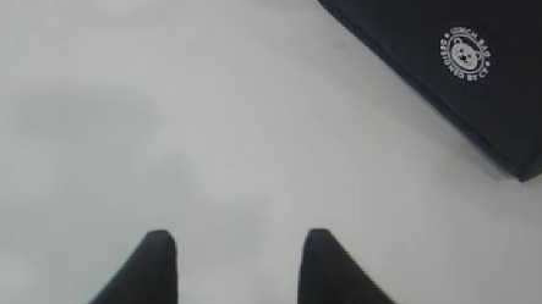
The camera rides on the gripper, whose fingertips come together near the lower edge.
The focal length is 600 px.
Q1. Left or right: where is the lunch bag seen at (470, 25) relative to the jaws?
A1. Hmm, right.

Q2. 20 centimetres forward along the gripper axis — would that still leave it short of the lunch bag seen at (470, 25)? Answer yes or no.
A2. yes

Q3. What up/down adjustment of the end effector, in its own frame, centers it on the lunch bag seen at (470, 25)?
A3. Offset is 0.1 centimetres up.

